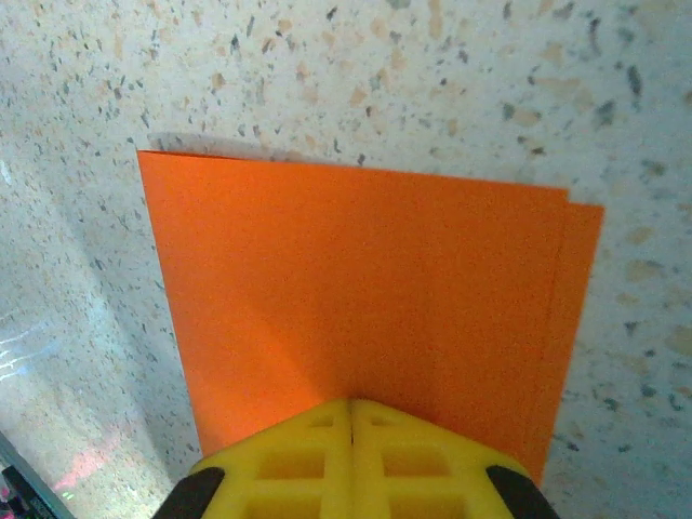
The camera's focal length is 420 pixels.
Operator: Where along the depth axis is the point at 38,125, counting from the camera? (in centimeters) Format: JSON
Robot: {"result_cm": 14.3}
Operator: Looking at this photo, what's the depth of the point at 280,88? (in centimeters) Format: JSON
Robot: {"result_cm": 7.7}
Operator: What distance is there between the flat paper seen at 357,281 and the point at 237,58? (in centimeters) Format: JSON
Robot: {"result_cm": 4.8}
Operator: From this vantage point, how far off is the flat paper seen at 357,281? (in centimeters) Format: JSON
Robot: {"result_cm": 8.0}
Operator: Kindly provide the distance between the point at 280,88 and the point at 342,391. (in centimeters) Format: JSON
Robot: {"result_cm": 6.3}
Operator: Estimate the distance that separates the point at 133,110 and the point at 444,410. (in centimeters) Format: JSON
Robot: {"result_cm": 10.2}
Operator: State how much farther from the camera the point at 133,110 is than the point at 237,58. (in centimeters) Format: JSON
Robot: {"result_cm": 2.6}
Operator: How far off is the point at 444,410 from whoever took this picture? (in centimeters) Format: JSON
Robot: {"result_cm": 7.8}
